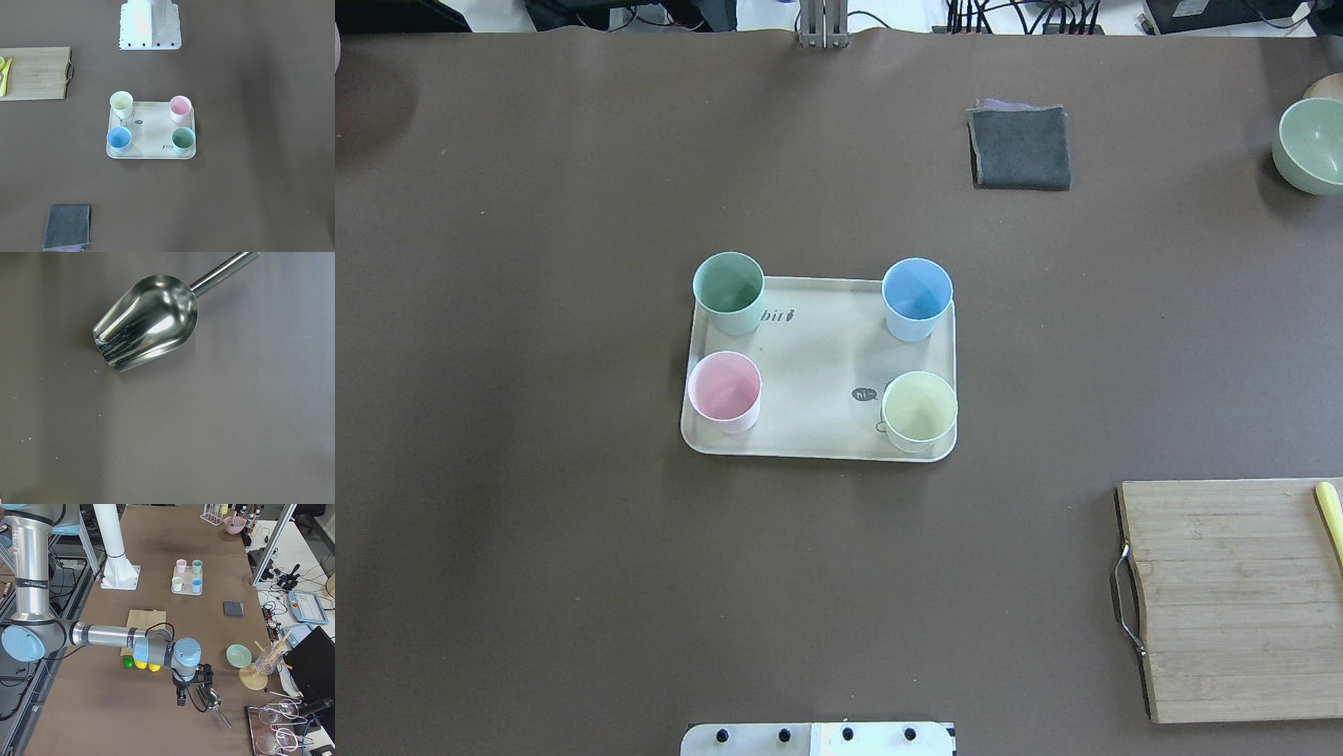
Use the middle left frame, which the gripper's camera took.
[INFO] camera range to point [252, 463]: 0.355 metres
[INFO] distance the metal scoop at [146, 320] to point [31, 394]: 0.192 metres
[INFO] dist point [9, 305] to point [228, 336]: 0.311 metres
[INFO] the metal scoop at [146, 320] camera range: 0.320 metres
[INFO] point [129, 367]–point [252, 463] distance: 0.227 metres
